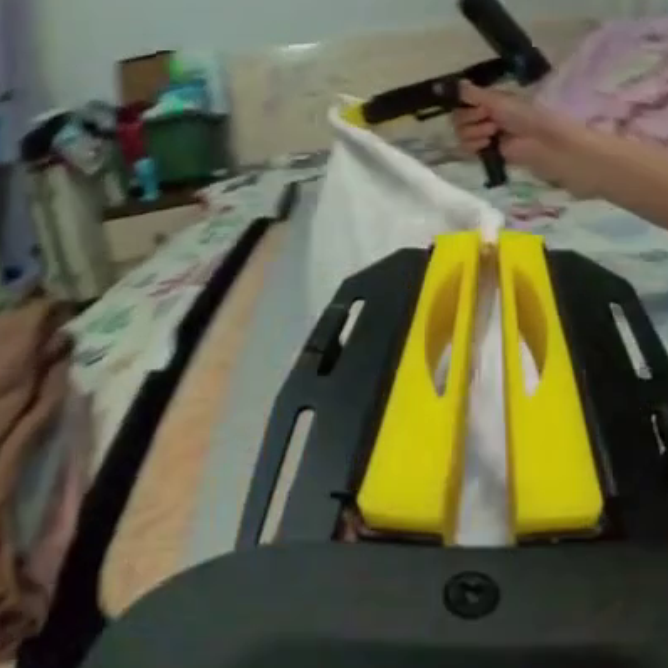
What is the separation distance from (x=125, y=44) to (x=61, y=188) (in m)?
1.08

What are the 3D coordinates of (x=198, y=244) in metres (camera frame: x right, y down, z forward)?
(-0.468, -0.285, 1.605)

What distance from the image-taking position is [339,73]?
8.951 feet

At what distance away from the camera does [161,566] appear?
439 mm

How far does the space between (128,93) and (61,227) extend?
0.95 metres

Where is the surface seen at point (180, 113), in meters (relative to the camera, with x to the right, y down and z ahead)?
(-0.948, -1.192, 2.528)

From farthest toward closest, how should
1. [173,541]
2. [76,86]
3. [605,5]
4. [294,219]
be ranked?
[76,86], [605,5], [294,219], [173,541]

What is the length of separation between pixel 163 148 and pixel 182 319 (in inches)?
81.74

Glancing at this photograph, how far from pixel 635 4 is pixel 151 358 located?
286.8 cm

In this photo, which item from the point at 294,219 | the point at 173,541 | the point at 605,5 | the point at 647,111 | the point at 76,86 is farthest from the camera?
the point at 76,86

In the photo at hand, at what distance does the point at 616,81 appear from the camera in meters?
1.28

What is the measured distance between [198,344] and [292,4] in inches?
106.74

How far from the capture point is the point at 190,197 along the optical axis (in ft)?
8.22

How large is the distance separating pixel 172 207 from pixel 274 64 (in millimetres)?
1154

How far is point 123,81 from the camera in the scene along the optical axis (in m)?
2.79

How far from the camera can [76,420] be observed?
2.185 ft

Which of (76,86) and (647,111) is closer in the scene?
(647,111)

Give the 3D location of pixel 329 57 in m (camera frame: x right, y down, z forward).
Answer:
(-0.111, -1.716, 2.699)

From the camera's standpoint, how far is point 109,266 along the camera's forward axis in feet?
9.60

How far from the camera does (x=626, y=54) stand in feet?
4.45

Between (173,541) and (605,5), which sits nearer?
(173,541)

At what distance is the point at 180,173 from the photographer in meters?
2.69
